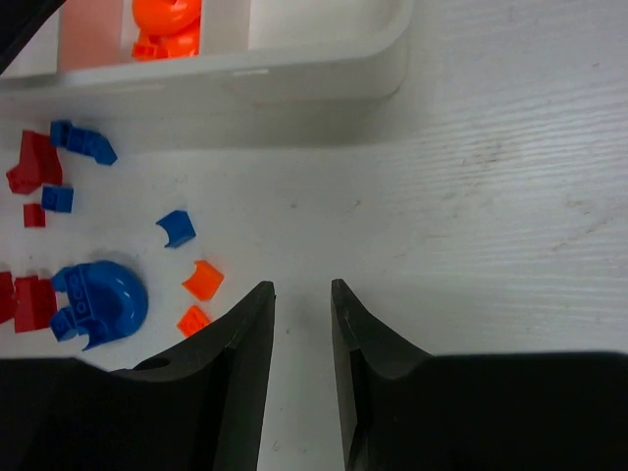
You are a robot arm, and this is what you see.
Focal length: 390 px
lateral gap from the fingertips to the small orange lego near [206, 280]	Left 53 millimetres
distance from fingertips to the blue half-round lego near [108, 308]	138 millimetres
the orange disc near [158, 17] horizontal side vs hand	Left
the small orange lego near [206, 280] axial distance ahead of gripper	35 millimetres
